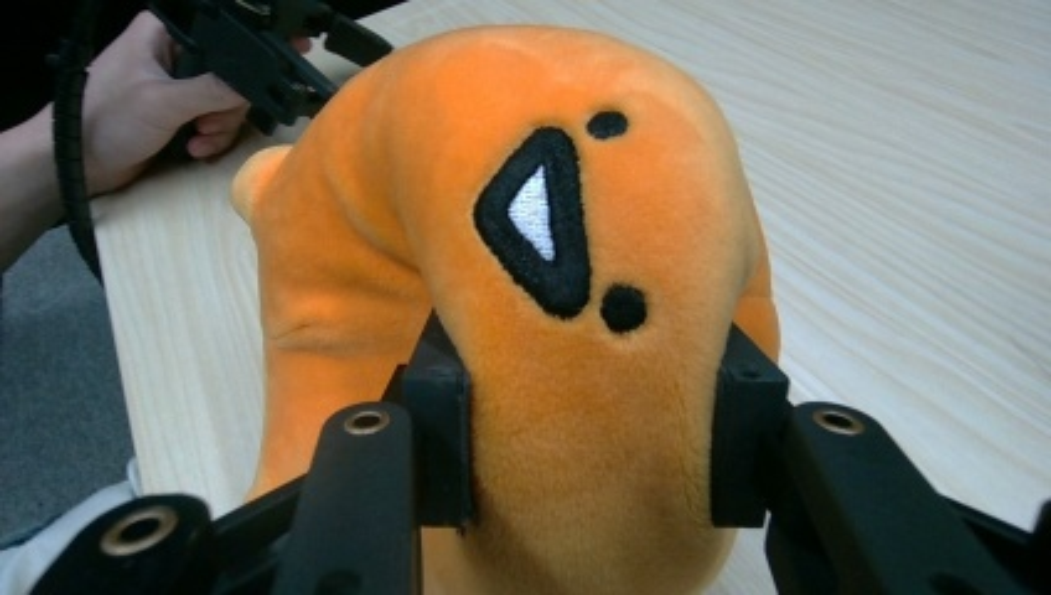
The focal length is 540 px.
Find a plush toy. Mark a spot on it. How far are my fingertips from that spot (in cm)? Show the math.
Where the fingertips would meet: at (566, 338), depth ~ 11.2 cm
Plush toy: at (509, 189), depth ~ 7.9 cm
Forward = object depth - fingertip depth = 7.9 - 11.2 = -3.3 cm
Right of the fingertips ~ -1.1 cm
Down from the fingertips ~ -2.4 cm
Distance = sqrt(forward**2 + right**2 + down**2) = sqrt((-3.3)**2 + (-1.1)**2 + (-2.4)**2) = 4.2 cm
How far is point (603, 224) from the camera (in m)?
0.075
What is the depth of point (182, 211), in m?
0.299
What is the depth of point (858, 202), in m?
0.254
